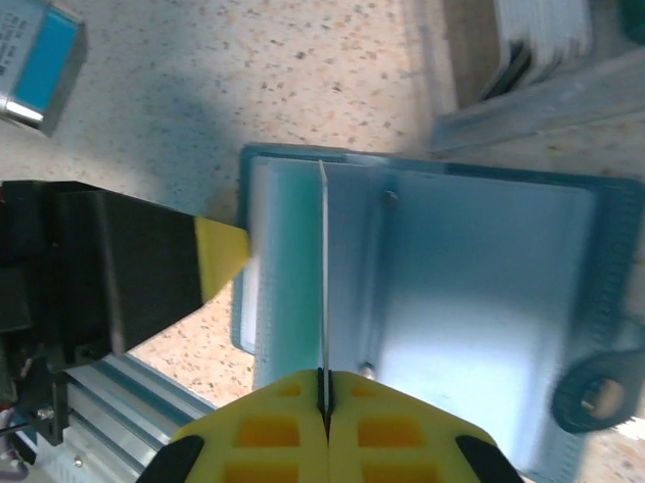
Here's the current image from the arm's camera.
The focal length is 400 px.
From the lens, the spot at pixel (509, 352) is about 130 mm away.
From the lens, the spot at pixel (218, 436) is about 63 mm away.
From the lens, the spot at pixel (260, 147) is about 190 mm away.
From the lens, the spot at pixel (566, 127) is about 123 mm away.
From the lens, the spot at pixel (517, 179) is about 131 mm away.
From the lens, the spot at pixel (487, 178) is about 132 mm away.
